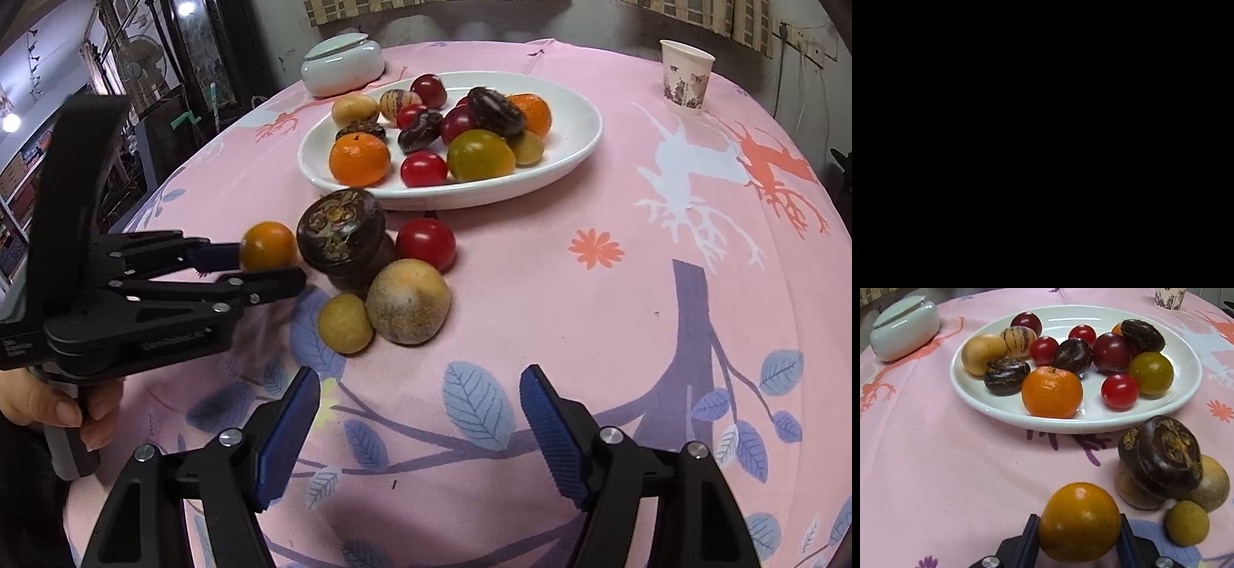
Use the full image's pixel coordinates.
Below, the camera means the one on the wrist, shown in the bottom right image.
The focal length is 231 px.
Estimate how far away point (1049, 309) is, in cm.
27.7
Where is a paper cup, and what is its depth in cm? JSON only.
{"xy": [1170, 291], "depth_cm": 32.2}
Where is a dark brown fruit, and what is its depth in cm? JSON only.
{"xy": [1162, 455], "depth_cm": 10.3}
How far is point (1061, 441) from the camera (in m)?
0.170
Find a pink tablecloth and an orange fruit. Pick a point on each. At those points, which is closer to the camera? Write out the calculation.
Pink tablecloth: pixel (908, 467), depth ≈ 15.6 cm
Orange fruit: pixel (1079, 522), depth ≈ 9.3 cm
Comparison: 9.3 < 15.6
Answer: orange fruit
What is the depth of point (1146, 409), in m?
0.182
